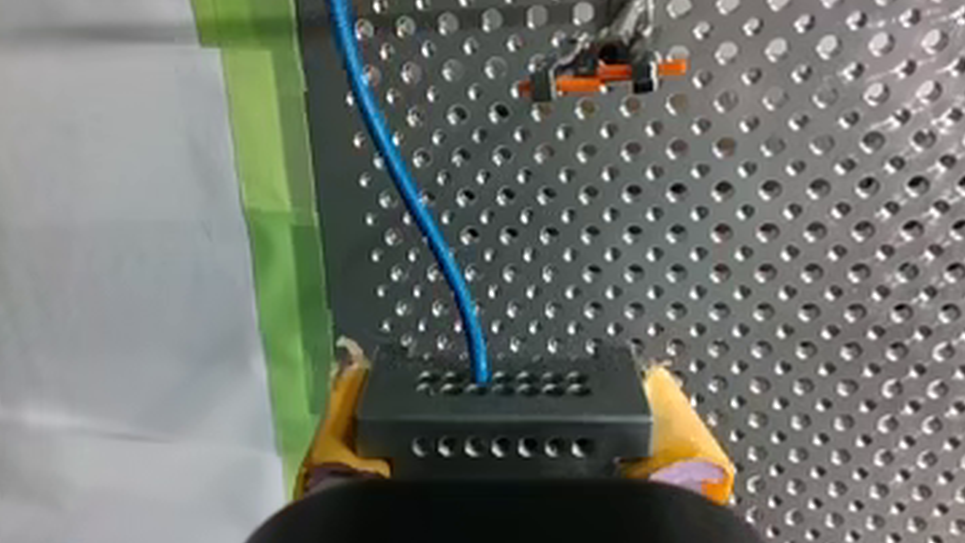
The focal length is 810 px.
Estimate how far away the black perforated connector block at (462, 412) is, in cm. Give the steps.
Real size ≈ 3.9 cm
Edge pixels: (358, 414), (648, 410)
Size in pixels = √((648 - 358)² + (414 - 410)²) = 290 px
Distance from the camera = focal length · real size / size in pixels = 810 · 3.9 / 290 = 10.9 cm
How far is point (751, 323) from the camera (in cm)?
39.1
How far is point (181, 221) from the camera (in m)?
0.44
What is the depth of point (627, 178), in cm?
37.4
